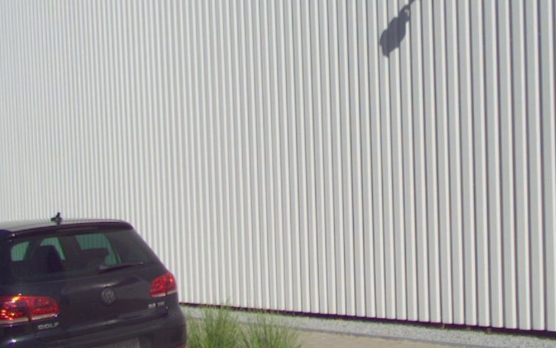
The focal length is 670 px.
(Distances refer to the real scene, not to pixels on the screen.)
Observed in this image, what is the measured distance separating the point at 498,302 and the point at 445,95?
222cm

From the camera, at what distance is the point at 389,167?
7722 mm

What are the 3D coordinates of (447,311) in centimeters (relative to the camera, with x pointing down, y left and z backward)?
(145, -184, -713)

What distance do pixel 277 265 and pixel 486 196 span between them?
3.12m

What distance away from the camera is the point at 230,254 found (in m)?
9.58

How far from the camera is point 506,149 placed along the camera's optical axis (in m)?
6.75

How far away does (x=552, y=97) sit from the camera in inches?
253

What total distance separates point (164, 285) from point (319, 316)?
3.78 metres

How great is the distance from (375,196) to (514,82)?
2.04 meters

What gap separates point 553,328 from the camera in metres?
6.32

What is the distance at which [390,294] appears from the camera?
25.2 ft

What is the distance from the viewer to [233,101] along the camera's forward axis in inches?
378

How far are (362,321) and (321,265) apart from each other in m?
0.87

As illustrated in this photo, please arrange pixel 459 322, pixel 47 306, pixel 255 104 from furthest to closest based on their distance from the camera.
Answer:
1. pixel 255 104
2. pixel 459 322
3. pixel 47 306

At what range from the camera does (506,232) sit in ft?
22.1

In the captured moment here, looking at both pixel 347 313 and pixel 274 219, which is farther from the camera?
pixel 274 219

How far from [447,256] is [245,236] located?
10.5 feet

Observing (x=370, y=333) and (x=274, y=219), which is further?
(x=274, y=219)

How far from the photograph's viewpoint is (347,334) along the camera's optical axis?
7416 millimetres

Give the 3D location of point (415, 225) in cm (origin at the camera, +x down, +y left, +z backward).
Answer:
(56, -155, -747)

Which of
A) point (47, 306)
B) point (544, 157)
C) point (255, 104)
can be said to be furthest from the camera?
point (255, 104)

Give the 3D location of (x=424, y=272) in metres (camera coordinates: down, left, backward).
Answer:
(1.06, -1.63, -7.36)

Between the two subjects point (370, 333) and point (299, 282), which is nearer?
point (370, 333)
